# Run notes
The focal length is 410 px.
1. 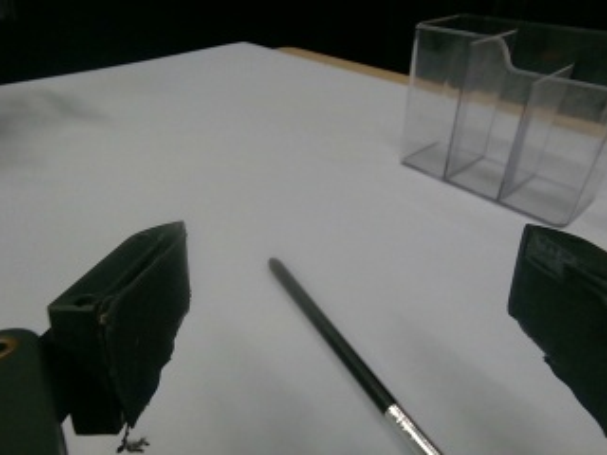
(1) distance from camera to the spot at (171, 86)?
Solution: 0.496 m
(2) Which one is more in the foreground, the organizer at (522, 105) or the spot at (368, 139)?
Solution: The organizer at (522, 105)
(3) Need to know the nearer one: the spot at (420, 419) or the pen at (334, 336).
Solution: The spot at (420, 419)
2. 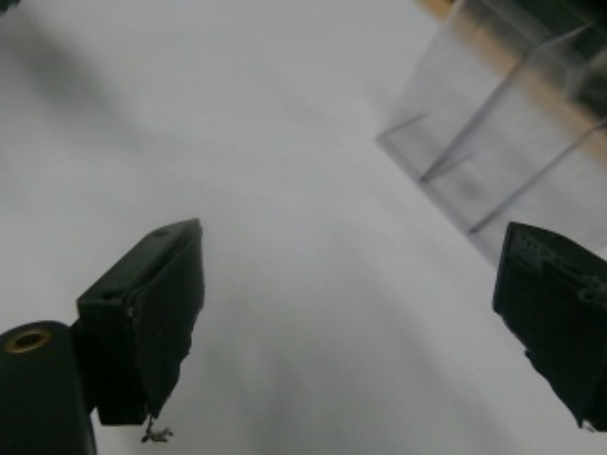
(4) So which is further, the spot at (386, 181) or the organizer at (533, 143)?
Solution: The spot at (386, 181)
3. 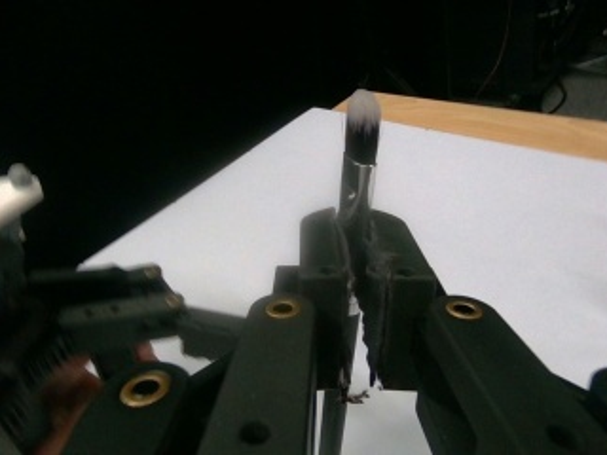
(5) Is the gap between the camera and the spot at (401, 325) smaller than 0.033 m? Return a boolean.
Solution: False
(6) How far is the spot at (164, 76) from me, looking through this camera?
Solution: 0.969 m
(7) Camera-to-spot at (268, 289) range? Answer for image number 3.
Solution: 0.355 m
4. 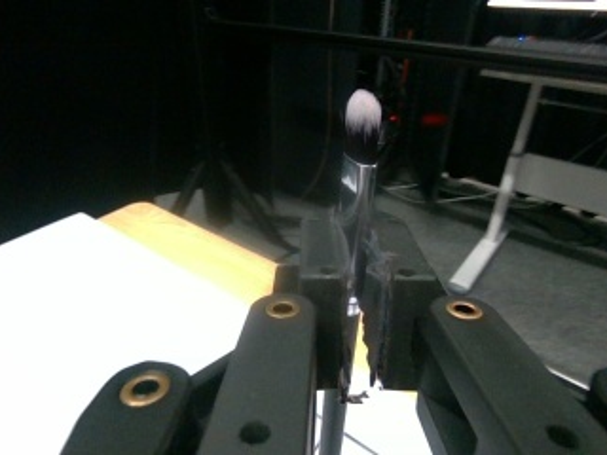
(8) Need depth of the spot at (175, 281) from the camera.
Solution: 0.473 m
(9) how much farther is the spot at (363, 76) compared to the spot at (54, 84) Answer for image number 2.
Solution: 0.083 m
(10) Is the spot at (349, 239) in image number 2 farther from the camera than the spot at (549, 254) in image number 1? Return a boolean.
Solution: True
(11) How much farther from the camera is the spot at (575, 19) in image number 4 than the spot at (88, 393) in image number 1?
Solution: 1.362 m
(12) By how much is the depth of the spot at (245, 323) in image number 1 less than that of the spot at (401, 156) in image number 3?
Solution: 0.255 m
